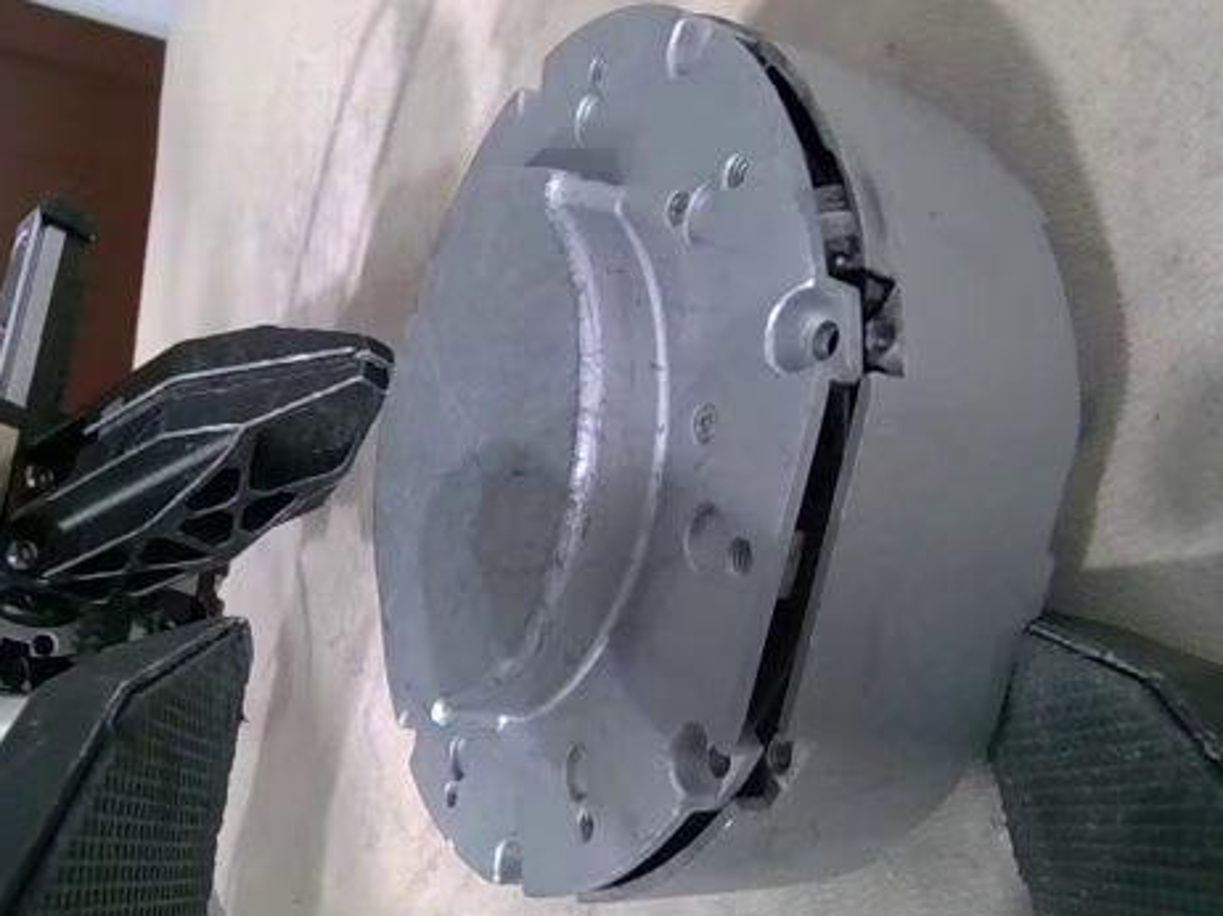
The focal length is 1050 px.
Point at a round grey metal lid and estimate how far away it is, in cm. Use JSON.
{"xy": [626, 350], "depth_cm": 8.8}
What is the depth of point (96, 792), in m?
0.066
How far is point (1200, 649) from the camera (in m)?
0.086
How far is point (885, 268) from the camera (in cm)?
7.5
